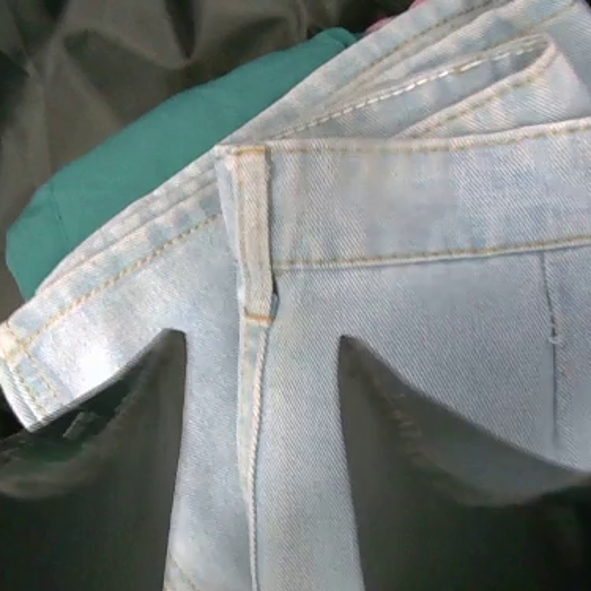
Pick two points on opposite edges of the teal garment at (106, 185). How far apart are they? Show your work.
True size ≈ 13.2 cm
Edges: (8, 263), (275, 52)
Apparent size = sqrt((275 - 8)^2 + (263 - 52)^2) = 340 px
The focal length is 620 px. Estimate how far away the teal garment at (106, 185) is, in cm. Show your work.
Depth = focal length * true size / apparent size = 620 * 13.2 / 340 = 24.1 cm
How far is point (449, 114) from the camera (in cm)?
20.8
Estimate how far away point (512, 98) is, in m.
0.203
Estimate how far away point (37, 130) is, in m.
0.280
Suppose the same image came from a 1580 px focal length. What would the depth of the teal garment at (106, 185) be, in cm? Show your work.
Depth = focal length * true size / apparent size = 1580 * 13.2 / 340 = 61.3 cm
